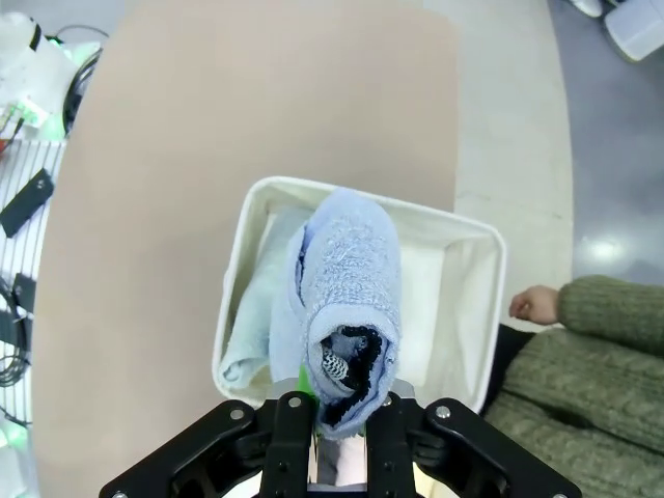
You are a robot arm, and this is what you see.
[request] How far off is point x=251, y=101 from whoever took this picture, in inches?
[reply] about 19.7 inches
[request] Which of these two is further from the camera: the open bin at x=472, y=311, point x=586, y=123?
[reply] point x=586, y=123
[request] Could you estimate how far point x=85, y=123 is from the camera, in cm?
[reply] about 46.2 centimeters
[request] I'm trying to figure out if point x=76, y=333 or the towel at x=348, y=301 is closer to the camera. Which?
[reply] the towel at x=348, y=301
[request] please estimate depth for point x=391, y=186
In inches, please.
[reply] about 20.4 inches
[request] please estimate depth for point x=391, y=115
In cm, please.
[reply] about 52.9 centimeters
